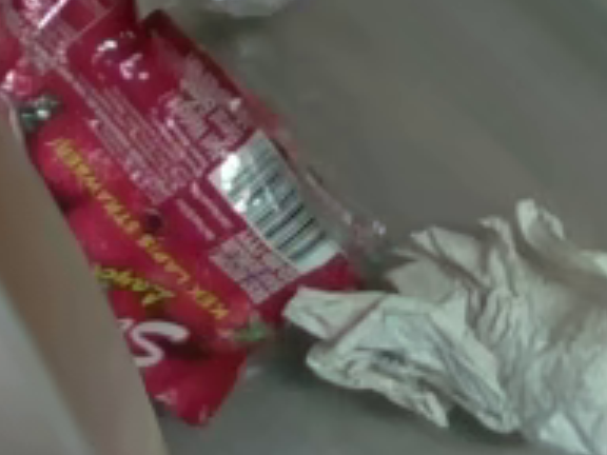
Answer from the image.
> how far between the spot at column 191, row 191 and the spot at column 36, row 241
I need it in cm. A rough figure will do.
16 centimetres
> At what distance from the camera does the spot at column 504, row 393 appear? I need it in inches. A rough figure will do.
8 inches
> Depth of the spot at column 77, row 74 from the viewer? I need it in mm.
238 millimetres
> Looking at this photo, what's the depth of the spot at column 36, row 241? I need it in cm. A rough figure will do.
8 centimetres
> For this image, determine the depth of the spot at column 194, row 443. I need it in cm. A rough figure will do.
23 centimetres
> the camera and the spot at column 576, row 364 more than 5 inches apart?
yep
